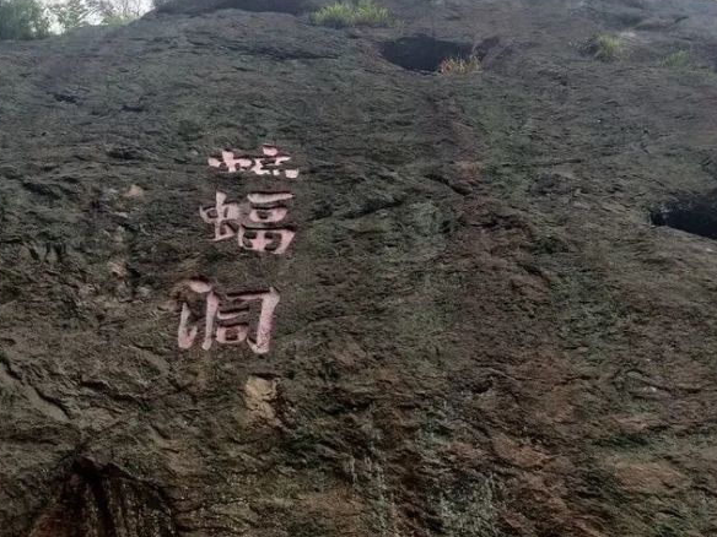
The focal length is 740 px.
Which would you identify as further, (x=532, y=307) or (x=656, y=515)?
(x=532, y=307)

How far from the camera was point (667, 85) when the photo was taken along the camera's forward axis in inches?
305

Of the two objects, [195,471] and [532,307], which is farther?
[532,307]

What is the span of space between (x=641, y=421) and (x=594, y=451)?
1.17 feet

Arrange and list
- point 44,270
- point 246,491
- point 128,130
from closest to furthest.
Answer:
1. point 246,491
2. point 44,270
3. point 128,130

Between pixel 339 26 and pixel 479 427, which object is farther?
pixel 339 26

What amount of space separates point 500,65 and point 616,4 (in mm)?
3131

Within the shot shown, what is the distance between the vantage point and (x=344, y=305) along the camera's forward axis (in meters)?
4.75

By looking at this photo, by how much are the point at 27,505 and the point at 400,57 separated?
7628mm

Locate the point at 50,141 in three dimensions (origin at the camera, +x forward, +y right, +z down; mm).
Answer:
(5913, -2561, -1063)

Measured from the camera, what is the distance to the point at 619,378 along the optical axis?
14.3ft

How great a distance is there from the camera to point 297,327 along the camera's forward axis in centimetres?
461

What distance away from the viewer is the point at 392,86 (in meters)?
7.52

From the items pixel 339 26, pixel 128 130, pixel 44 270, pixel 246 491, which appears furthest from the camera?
pixel 339 26

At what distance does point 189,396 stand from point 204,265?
117 cm

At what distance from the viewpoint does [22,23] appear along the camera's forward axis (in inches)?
366

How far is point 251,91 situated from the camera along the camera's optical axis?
7.07 m

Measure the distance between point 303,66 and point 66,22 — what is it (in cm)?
434

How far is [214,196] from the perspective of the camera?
5627 millimetres

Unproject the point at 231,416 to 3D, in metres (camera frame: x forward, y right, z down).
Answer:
(4.03, -0.70, 0.82)

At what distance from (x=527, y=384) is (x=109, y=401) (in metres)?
2.33

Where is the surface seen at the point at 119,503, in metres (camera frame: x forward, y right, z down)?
(3.60, -1.20, 1.18)

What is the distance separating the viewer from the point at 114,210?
5269mm
